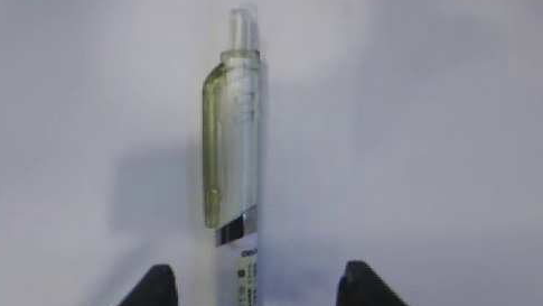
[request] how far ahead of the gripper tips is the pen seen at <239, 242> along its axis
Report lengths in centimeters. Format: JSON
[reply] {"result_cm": 2.6}
